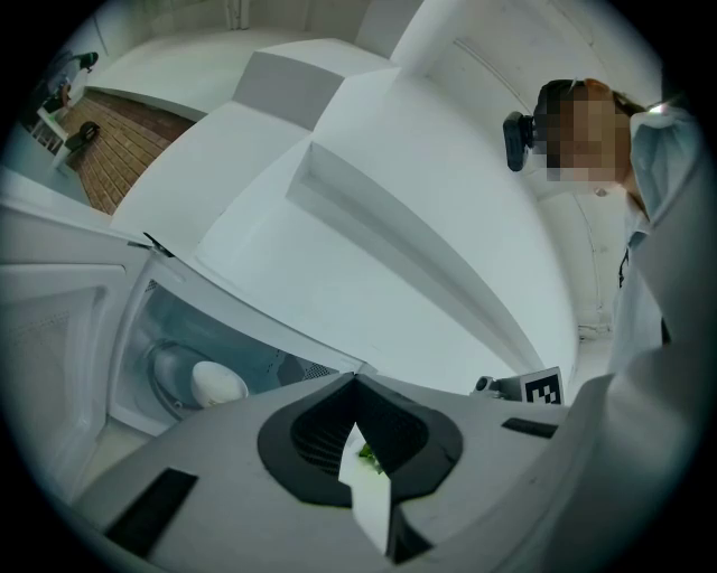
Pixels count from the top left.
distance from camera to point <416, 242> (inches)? 25.6 in
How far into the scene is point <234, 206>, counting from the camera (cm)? 33.1 cm
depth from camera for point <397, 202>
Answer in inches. 20.1 in
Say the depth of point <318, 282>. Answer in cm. 55.3 cm
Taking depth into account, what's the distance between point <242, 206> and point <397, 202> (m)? 0.454 m
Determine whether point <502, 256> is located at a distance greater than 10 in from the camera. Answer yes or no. yes
